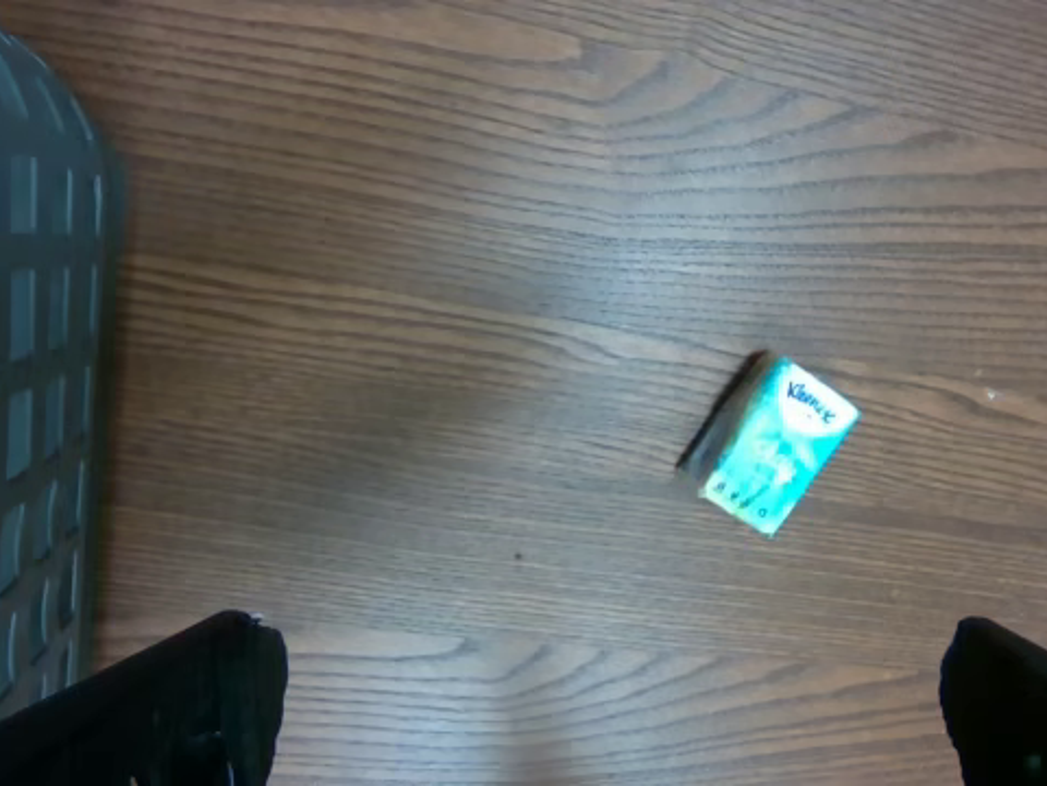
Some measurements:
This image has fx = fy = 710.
the small teal packet at pixel <771, 437> width, estimated - 5 cm
camera range to the small teal packet at pixel <771, 437> - 32 cm
